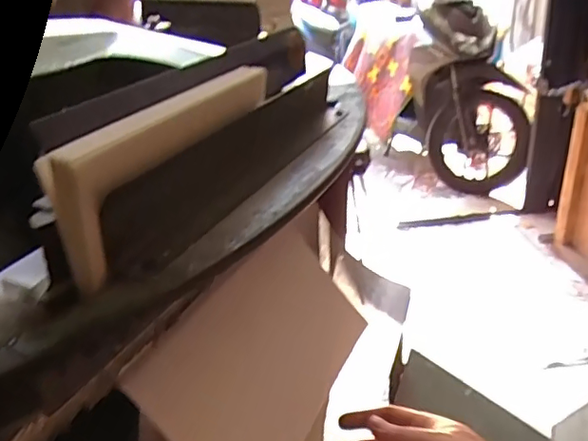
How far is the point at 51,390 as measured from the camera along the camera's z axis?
289 mm

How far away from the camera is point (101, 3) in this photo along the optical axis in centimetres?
125.0

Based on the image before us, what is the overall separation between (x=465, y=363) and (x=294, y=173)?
147.0 centimetres

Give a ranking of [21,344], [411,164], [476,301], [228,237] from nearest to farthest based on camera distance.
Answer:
[21,344], [228,237], [476,301], [411,164]

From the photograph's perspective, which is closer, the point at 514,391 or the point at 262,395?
the point at 262,395

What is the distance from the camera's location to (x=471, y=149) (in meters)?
2.165

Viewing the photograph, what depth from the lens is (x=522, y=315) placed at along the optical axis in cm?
172.2

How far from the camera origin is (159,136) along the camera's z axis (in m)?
0.356

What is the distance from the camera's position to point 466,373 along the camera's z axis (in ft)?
5.530

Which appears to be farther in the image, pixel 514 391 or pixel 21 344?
pixel 514 391

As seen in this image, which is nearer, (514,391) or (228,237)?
(228,237)

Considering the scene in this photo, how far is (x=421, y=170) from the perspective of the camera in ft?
8.244

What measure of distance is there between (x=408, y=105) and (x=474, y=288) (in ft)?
2.588

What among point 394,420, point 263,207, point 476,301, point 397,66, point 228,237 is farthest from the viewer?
point 397,66

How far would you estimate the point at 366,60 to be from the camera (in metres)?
2.495

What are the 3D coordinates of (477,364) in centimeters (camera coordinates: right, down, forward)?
(57.0, 44.7, 169.5)

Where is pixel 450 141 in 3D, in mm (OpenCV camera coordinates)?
(622, -315, 2165)

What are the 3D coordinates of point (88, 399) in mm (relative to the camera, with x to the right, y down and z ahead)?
(-125, 109, 332)

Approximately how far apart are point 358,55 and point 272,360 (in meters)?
2.282

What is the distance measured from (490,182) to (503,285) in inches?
22.51

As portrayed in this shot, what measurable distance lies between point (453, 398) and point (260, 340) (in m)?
0.408

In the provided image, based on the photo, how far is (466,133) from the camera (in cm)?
210.0

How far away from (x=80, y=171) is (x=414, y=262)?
5.888 feet
